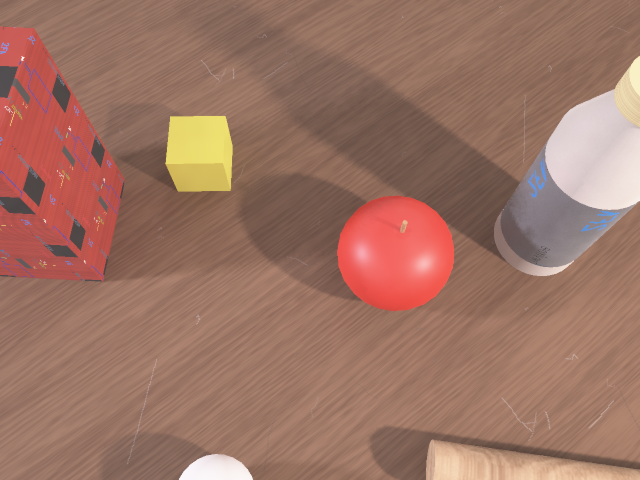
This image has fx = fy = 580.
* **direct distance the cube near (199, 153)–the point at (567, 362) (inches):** 10
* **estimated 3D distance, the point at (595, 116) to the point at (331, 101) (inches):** 8
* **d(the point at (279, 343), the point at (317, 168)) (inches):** 5
